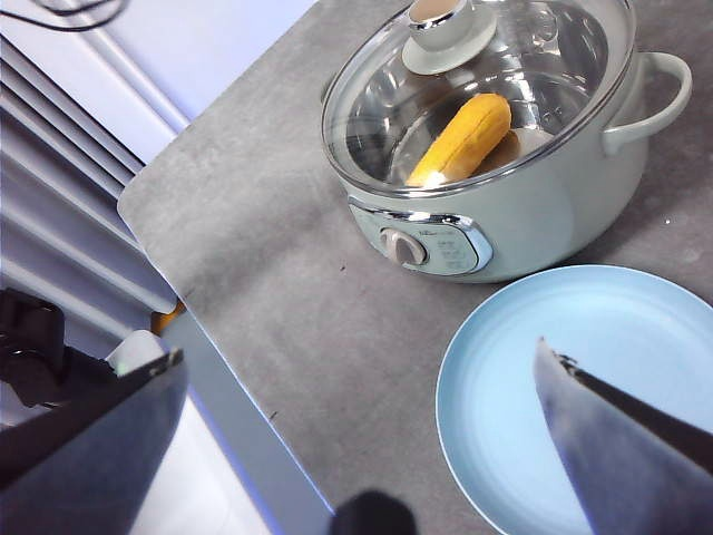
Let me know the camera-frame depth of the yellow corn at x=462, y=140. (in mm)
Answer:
It's about 421 mm away.
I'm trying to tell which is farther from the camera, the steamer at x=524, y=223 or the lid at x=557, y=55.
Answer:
The farther one is the lid.
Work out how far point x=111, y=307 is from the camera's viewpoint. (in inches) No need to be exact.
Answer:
It's 63 in away.
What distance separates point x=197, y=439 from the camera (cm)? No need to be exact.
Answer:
Somewhere near 49 cm.
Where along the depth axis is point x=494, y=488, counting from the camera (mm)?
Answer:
338 mm, roughly.
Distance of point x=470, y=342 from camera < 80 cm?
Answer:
yep
